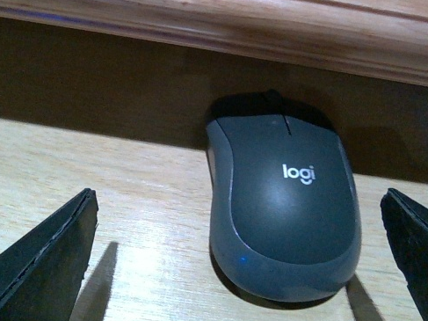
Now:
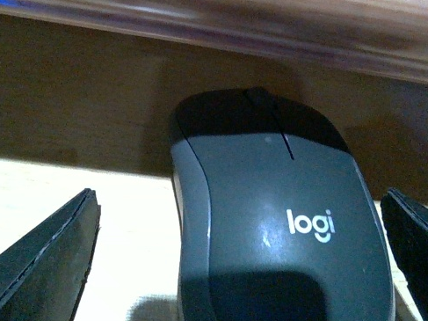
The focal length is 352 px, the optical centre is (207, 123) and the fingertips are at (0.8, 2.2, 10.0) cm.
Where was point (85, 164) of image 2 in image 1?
[144, 140]
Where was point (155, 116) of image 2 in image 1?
[195, 109]
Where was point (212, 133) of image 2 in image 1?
[234, 115]
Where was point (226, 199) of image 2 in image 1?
[243, 156]
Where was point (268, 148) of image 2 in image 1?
[272, 129]
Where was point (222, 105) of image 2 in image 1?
[245, 100]
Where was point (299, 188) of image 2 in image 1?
[293, 151]
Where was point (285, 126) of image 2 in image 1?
[286, 111]
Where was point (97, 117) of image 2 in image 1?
[152, 108]
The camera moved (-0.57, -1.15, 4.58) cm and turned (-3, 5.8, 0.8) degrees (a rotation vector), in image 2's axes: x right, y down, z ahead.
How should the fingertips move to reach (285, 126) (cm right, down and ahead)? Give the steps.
Match in image 1: (286, 111)
Lens distortion: small
Without the rotation = (286, 111) rotated by (3, -5.8, -0.8) degrees = (249, 92)
Disparity in x = 249 - 285 = -36 px
Pixels from centre = 249 - 207 = 42 px
Depth = (focal length * move right - pixels from centre * move ahead) / disparity = (352 * (-0.57) - 42 * 4.58) / (-36) = (-200.64 - 192.36) / (-36) = -393 / (-36) = 10.9 cm
Right of the camera = (x - centre x) * depth / focal length = (285 - 207) * 10.9 / 352 = 2.4 cm
Down from the camera = (y - centre y) * depth / focal length = (126 - 123) * 10.9 / 352 = 0.1 cm
Offset = (right, down, depth) - fingertips = (2.4, 0.1, 10.9) - (0.8, 2.2, 10.0) = (1.6, -2.1, 0.9) cm
Between the fingers? no
